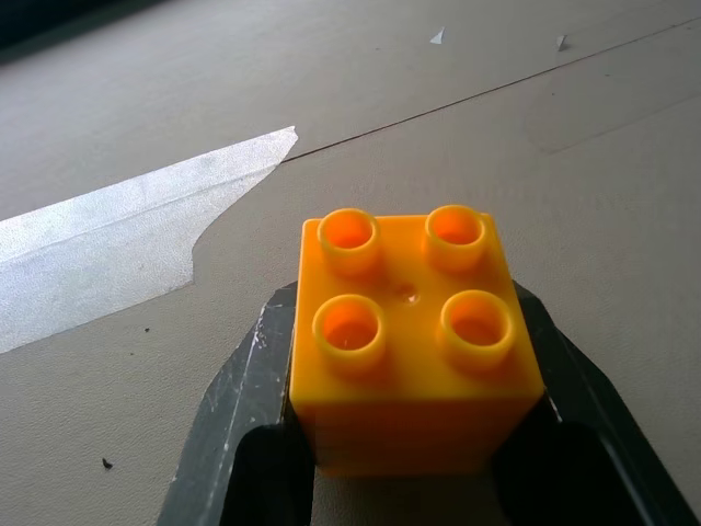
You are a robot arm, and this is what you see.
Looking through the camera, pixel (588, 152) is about 13 cm away.
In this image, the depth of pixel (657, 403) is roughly 8 cm.
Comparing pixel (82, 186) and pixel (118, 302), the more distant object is pixel (82, 186).
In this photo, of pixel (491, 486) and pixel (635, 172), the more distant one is pixel (635, 172).
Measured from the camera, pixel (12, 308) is 12 cm away.
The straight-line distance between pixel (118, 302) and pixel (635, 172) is 15 cm.
